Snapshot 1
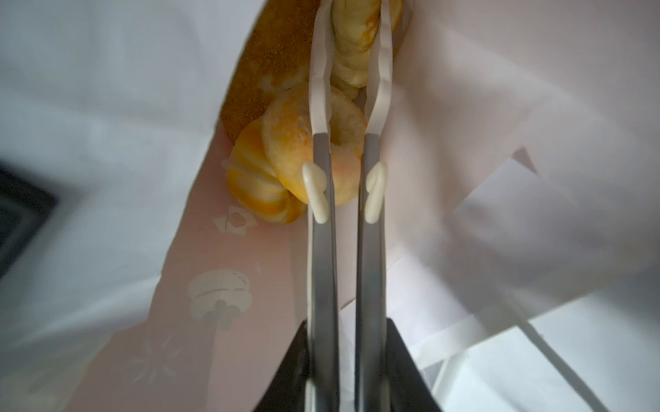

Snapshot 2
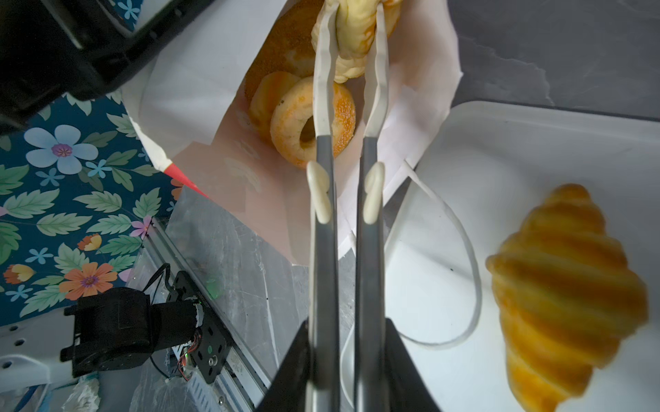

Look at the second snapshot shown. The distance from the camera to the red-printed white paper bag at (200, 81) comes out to 14cm.
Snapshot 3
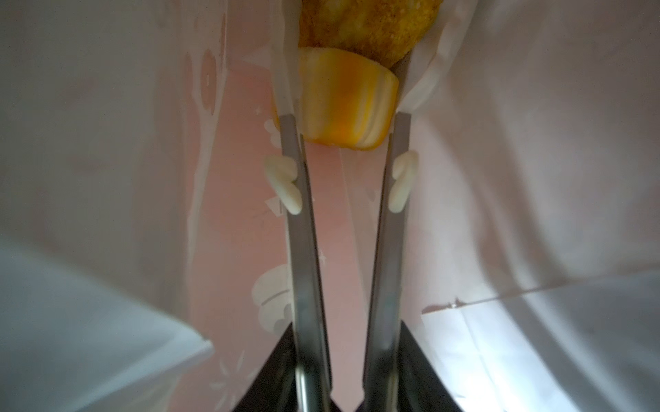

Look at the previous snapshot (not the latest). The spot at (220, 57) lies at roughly 13cm from the camera.
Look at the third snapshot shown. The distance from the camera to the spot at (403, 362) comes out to 7cm.
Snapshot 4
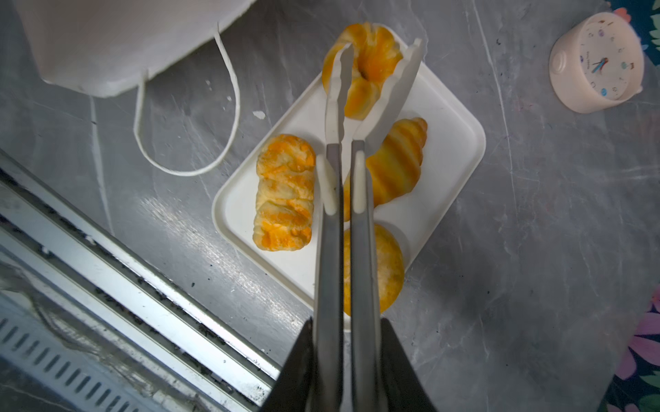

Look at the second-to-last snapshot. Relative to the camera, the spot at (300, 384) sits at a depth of 8cm.
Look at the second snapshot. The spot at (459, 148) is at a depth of 23cm.
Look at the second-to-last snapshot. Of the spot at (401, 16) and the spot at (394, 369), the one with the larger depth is the spot at (401, 16).
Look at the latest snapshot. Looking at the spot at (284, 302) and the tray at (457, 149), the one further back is the tray at (457, 149).
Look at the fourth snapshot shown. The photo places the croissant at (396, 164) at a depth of 24cm.
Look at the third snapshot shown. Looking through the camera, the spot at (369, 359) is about 8cm away.
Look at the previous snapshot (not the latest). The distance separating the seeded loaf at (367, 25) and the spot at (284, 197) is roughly 10cm.
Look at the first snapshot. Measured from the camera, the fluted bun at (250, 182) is 19cm away.
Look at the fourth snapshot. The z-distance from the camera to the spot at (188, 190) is 25cm.
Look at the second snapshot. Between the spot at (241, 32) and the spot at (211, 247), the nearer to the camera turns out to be the spot at (241, 32).
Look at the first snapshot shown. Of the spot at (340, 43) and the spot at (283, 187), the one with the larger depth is the spot at (283, 187).
